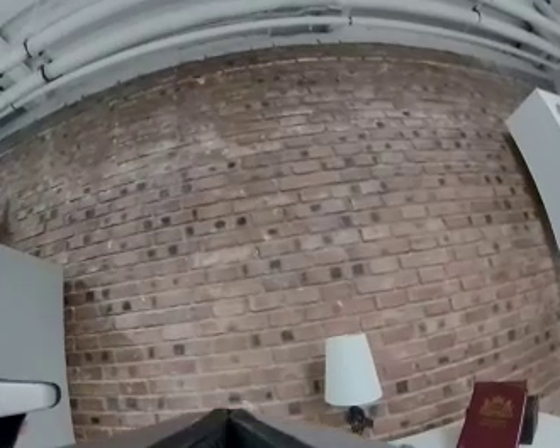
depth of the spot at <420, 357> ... 75 centimeters
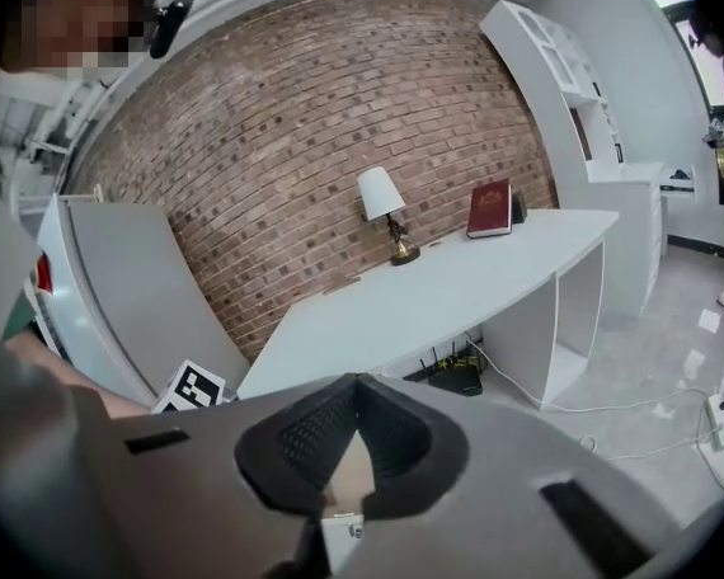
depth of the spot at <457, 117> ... 69 centimeters
